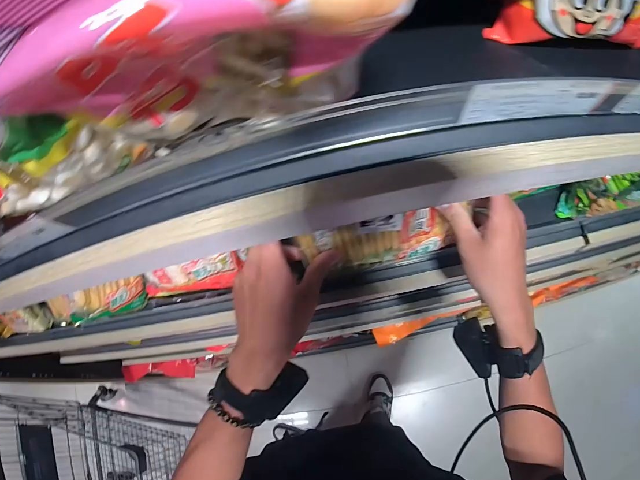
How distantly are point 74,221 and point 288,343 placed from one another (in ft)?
0.70

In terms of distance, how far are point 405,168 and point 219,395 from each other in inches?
10.75

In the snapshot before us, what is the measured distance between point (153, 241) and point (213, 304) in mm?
284

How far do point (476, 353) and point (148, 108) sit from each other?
1.205ft

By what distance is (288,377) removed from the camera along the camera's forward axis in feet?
1.17

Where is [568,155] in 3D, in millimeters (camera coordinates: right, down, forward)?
(135, -49, 156)

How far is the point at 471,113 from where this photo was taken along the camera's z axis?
0.514 ft

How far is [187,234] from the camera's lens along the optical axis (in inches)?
6.93

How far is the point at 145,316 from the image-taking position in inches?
17.70

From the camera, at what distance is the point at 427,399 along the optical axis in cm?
153.6

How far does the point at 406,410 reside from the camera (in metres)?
1.38

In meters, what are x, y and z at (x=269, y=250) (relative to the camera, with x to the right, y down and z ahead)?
(-0.044, 0.009, 0.311)

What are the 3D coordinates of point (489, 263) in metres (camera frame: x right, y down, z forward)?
(0.152, 0.019, 0.293)

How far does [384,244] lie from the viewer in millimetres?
369

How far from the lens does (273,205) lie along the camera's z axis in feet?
0.57

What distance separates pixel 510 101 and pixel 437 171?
0.05 meters

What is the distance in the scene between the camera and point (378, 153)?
0.17 meters
